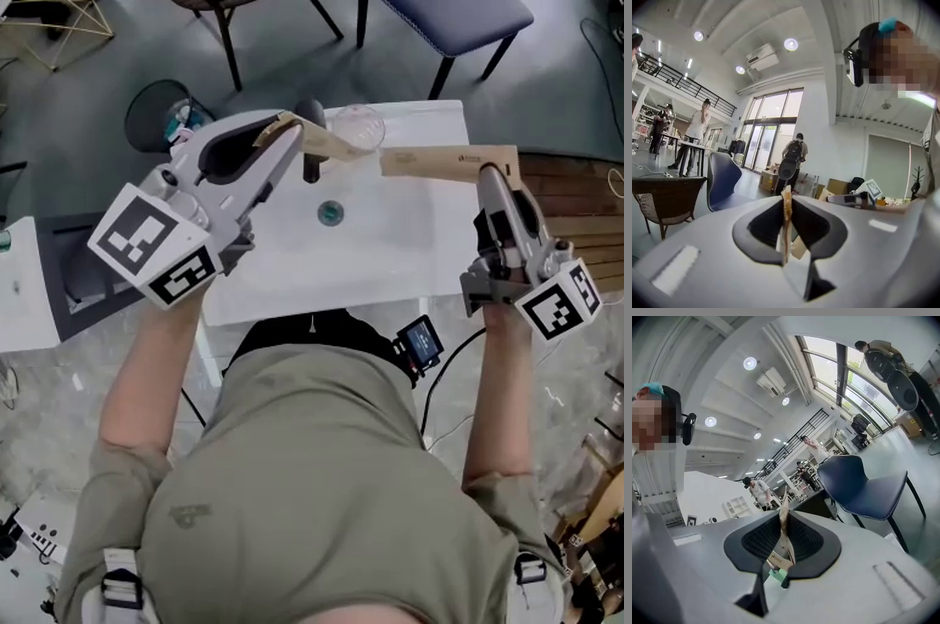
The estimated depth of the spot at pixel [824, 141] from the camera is 2.69 m.
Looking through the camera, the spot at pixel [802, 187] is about 2.14 m away.
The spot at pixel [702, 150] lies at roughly 1.37 m from the camera.
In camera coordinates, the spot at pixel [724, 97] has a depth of 4.43 m.
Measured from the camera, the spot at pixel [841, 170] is 2.36 m away.
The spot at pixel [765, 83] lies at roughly 4.12 m from the camera.
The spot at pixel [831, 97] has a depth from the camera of 1.58 m.
